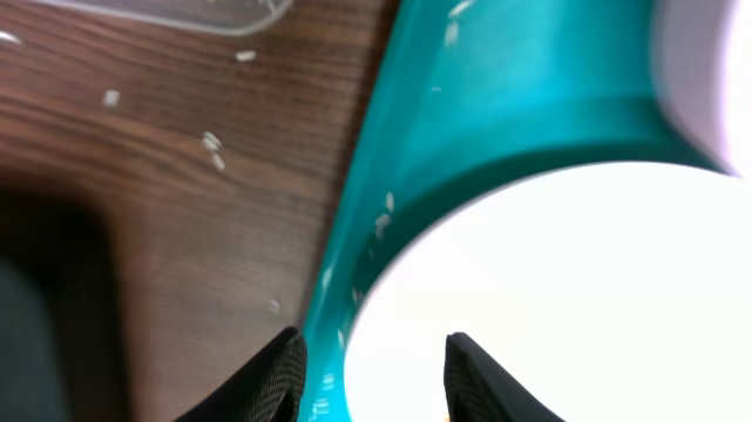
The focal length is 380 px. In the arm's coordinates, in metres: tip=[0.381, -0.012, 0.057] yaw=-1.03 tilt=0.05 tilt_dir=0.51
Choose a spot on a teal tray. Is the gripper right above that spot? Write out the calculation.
Teal tray: at (512, 103)
Spot straight below the gripper: (374, 234)
Offset right in the image ≈ 0.048 m
Offset up in the image ≈ 0.052 m
Image right, in the arm's axes = (cos(yaw), sin(yaw)) = (cos(-1.03), sin(-1.03)) = (0.515, -0.857)
Image up, in the arm's axes = (-sin(yaw), cos(yaw)) = (0.857, 0.515)
Move = offset right * image right + offset up * image up = 0.048 * (0.515, -0.857) + 0.052 * (0.857, 0.515) = (0.069, -0.014) m
New position = tip + move = (0.381, -0.012) + (0.069, -0.014) = (0.450, -0.026) m
Length of the move = sqrt(0.069^2 + (-0.014)^2) = 0.070 m
Lined up (within 0.02 m)? 0.070 >= 0.02, so no
